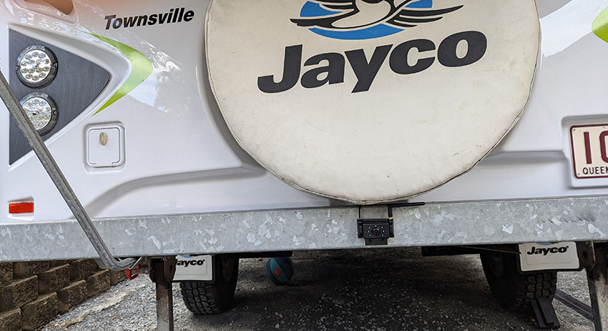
Input: Compare the round led tail light near (36, 66) with the point at (222, 56): which one is closer to the camera? Format: JSON
Output: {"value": "point at (222, 56)"}
Input: What is the distance between the camera and the point at (417, 238)? I need it in mm. Format: JSON
Output: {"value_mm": 817}
Input: How far off is the white access hatch from whoever took this picture? I need it in mm. Format: JSON
Output: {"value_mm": 925}
Input: Using depth, how far is the white access hatch near (105, 146) from the round led tail light near (36, 66)? I need it in mm. Format: JSON
Output: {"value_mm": 241}
Input: depth of the point at (80, 49)
I need it in mm. Format: JSON
Output: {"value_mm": 946}
Input: If you stretched a string from the point at (80, 49) straight to the point at (417, 238), how long would it be? I need it in mm. Format: JSON
Output: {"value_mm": 786}
Input: Can you measure the point at (222, 56) to the point at (2, 42)? I need it in mm. Format: JSON
Output: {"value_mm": 535}
Input: What's the depth of the point at (2, 42) in this frame? I need it in mm. Format: JSON
Output: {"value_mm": 974}
